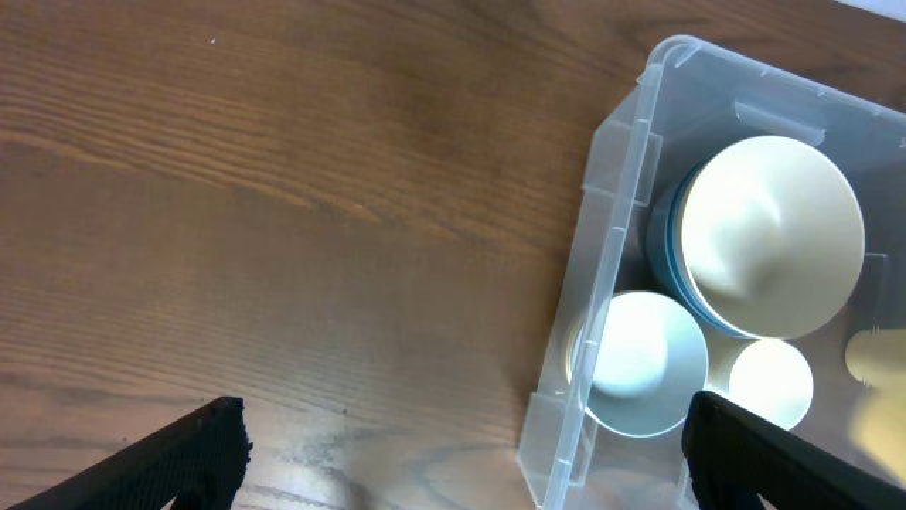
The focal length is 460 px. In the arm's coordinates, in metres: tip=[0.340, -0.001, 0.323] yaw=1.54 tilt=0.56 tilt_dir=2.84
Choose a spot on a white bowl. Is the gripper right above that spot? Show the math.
White bowl: pixel (769, 214)
Going straight down, the gripper lands at: (393, 320)
Error right in the image ~ 0.336 m
Error up in the image ~ 0.099 m
Image right, in the arm's axes = (cos(yaw), sin(yaw)) = (cos(1.54), sin(1.54)) = (0.031, 1.000)
Image up, in the arm's axes = (-sin(yaw), cos(yaw)) = (-1.000, 0.031)
Move = error right * image right + error up * image up = 0.336 * (0.031, 1.000) + 0.099 * (-1.000, 0.031) = (-0.089, 0.339) m
New position = tip + move = (0.340, -0.001) + (-0.089, 0.339) = (0.251, 0.338) m
Distance to move = sqrt((-0.089)**2 + 0.339**2) = 0.350 m
Lined up (within 0.02 m)? 0.350 >= 0.02, so no
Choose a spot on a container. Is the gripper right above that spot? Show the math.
Container: pixel (712, 98)
Going straight down, the gripper lands at: (393, 320)
Error right in the image ~ 0.262 m
Error up in the image ~ 0.192 m
Image right, in the arm's axes = (cos(yaw), sin(yaw)) = (cos(1.54), sin(1.54)) = (0.031, 1.000)
Image up, in the arm's axes = (-sin(yaw), cos(yaw)) = (-1.000, 0.031)
Move = error right * image right + error up * image up = 0.262 * (0.031, 1.000) + 0.192 * (-1.000, 0.031) = (-0.184, 0.268) m
New position = tip + move = (0.340, -0.001) + (-0.184, 0.268) = (0.156, 0.267) m
Distance to move = sqrt((-0.184)**2 + 0.268**2) = 0.325 m
Lined up (within 0.02 m)? 0.325 >= 0.02, so no
